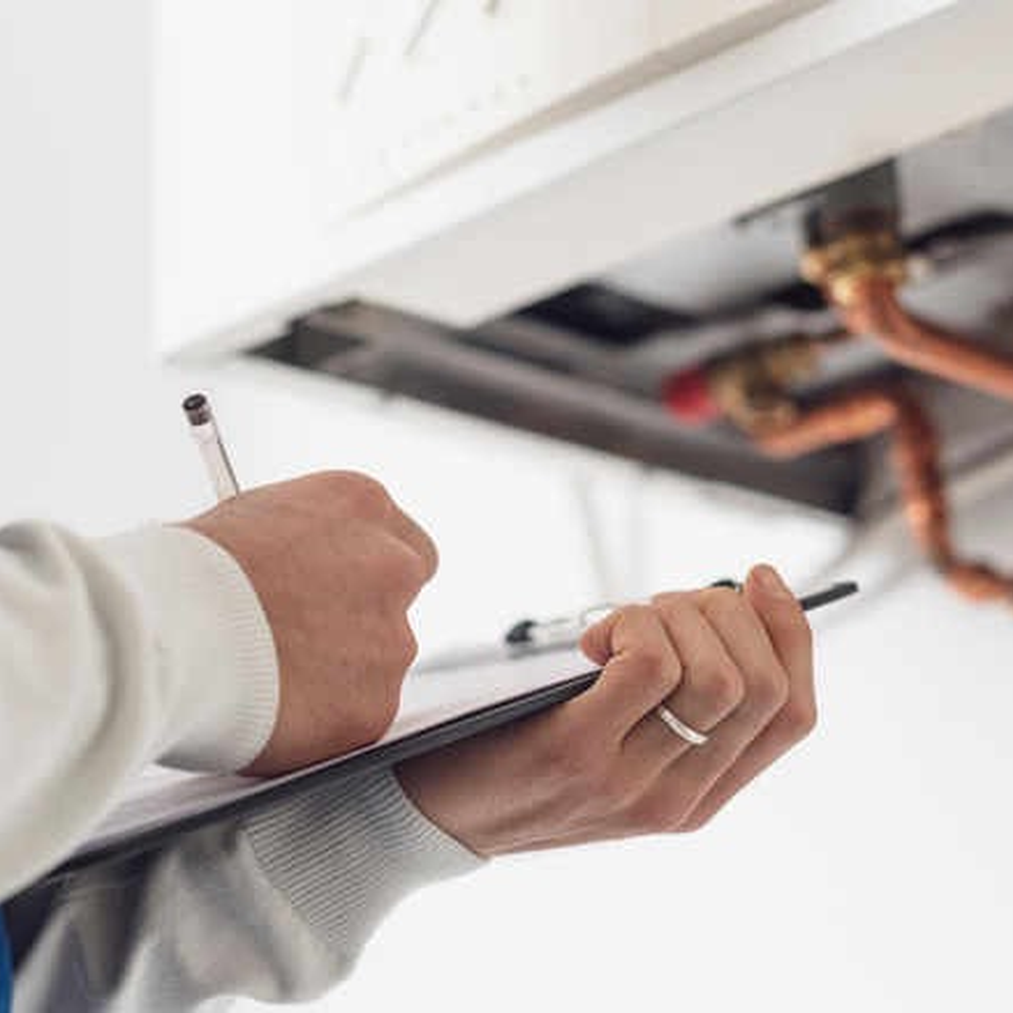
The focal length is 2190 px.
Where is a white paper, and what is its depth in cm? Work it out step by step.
Position in the image: (415, 713)
Edges: (77, 852), (581, 653)
Size in pixels = √((581 − 77)² + (852 − 653)²) = 542 px
Physical size ≈ 19.5 cm
Distance from the camera = focal length × physical size ÷ size in pixels = 2190 × 19.5 ÷ 542 = 78.8 cm
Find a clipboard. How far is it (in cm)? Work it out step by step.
Position in the image: (410, 736)
Edges: (42, 882), (847, 583)
Size in pixels = √((847 − 42)² + (882 − 583)²) = 859 px
Physical size ≈ 27.8 cm
Distance from the camera = focal length × physical size ÷ size in pixels = 2190 × 27.8 ÷ 859 = 70.9 cm
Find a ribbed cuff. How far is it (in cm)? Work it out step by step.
Position in the image: (352, 856)
Edges: (260, 861), (482, 859)
Size in pixels = √((482 − 260)² + (861 − 859)²) = 222 px
Physical size ≈ 8.2 cm
Distance from the camera = focal length × physical size ÷ size in pixels = 2190 × 8.2 ÷ 222 = 80.9 cm
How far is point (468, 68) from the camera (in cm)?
108.4
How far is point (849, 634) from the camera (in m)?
1.598
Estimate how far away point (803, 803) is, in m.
1.594
